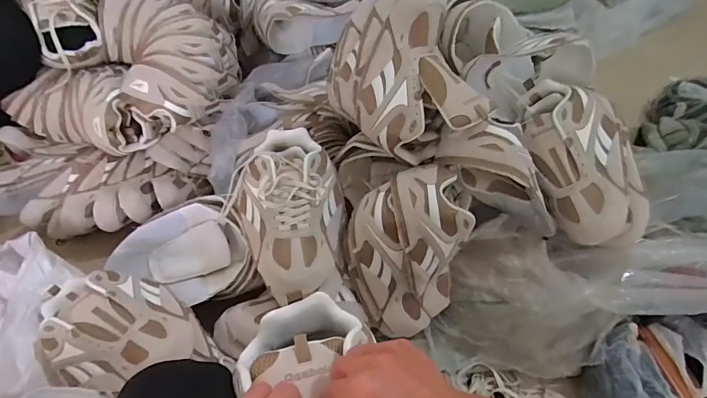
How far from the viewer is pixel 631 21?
4.467ft

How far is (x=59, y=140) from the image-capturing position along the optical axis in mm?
793

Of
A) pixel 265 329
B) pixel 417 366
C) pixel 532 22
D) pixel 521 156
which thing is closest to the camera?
pixel 417 366

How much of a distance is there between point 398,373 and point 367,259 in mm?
353

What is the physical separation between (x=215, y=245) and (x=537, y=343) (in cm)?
58.3

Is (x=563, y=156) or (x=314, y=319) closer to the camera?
(x=314, y=319)

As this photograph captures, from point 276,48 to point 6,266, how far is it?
715mm

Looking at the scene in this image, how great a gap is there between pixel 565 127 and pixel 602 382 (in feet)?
1.382

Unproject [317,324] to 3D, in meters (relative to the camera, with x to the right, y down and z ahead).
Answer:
(-0.034, 0.122, 0.385)

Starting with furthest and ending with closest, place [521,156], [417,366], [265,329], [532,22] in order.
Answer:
[532,22]
[521,156]
[265,329]
[417,366]

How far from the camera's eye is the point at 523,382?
27.58 inches

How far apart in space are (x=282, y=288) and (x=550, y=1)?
1176mm

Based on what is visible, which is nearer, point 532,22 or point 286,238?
point 286,238

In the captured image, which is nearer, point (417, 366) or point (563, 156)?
point (417, 366)

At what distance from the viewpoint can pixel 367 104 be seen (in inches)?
23.85

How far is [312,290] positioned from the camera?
23.76 inches

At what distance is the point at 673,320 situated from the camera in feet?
2.237

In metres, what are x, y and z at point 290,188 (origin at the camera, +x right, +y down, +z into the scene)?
(-0.096, -0.016, 0.603)

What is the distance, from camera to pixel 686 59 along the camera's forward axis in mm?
1227

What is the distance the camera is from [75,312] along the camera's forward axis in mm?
569

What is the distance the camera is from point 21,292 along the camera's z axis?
24.07 inches

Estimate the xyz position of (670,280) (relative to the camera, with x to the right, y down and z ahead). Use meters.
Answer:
(0.518, 0.134, 0.651)

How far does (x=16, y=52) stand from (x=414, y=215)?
36.00 inches
